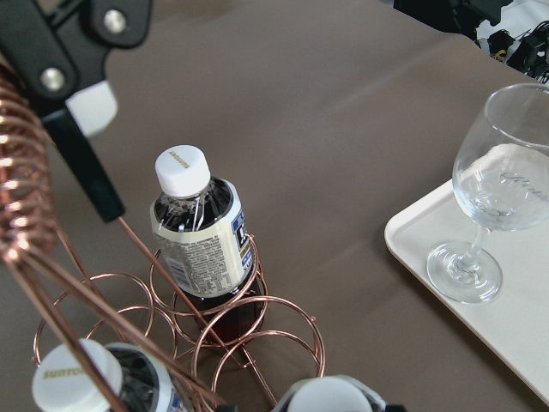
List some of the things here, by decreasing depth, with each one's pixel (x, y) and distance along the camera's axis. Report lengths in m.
- white tray: [515, 324]; 0.355 m
- clear wine glass: [500, 180]; 0.254 m
- plastic bottle with white cap: [198, 221]; 0.247 m
- plastic bottle with white cap: [60, 384]; 0.158 m

